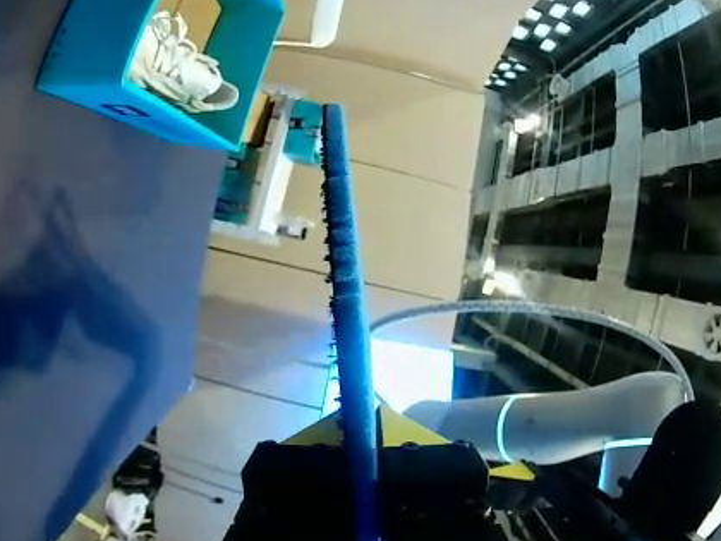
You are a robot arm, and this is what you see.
**How far does the camera sit from the point at (83, 244) in feet? Tell me briefly.**
About 1.3 ft.

**If I'm looking through this camera, how far away is the point at (428, 258) in feet? Tell me briefly.**
Around 7.6 ft.

**How far is it from the point at (206, 413) over to the point at (83, 244) in feet? Tell me briefly.**
roughly 6.7 ft

**How far is the point at (510, 275) from me, looking through this camera in feet? Tell me briefly.**
Its depth is about 19.5 ft.

**Which is farther away in this picture, the point at (388, 284) or the point at (569, 105)? Tell me briefly.**
The point at (569, 105) is the more distant one.

